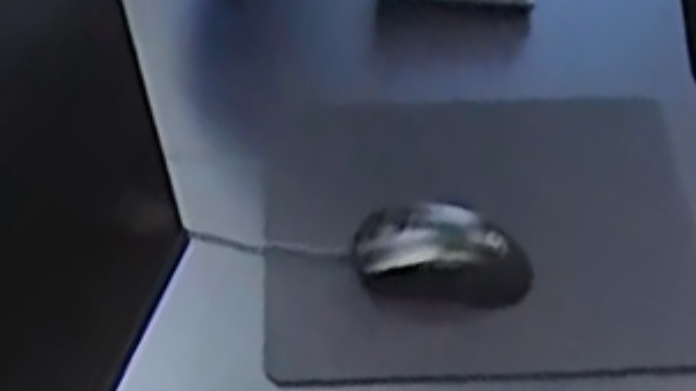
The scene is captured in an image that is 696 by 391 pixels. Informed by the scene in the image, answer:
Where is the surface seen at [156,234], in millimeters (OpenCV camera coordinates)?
(-123, 25, 914)

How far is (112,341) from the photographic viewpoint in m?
0.94

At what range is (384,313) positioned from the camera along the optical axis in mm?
964

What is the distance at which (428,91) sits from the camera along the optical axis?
1171mm

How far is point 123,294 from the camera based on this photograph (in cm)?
93.2

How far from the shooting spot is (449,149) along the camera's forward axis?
3.985 feet

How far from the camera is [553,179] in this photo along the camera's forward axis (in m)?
1.21

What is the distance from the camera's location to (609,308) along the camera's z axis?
4.393 feet

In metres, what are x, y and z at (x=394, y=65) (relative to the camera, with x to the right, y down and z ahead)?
(0.039, -0.109, 1.172)

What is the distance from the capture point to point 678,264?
1.27 m

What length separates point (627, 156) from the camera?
115.4 centimetres

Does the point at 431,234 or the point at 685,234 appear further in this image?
the point at 685,234

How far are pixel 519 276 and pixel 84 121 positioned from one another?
31.2cm

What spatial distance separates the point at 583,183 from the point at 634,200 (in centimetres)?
4.6

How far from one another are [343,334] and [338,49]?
0.33 m

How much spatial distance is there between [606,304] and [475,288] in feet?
1.34

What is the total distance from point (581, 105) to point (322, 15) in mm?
253

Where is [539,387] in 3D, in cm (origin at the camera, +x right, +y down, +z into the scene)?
(12.4, 12.4, 90.9)

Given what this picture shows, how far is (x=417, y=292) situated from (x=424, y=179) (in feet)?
1.03
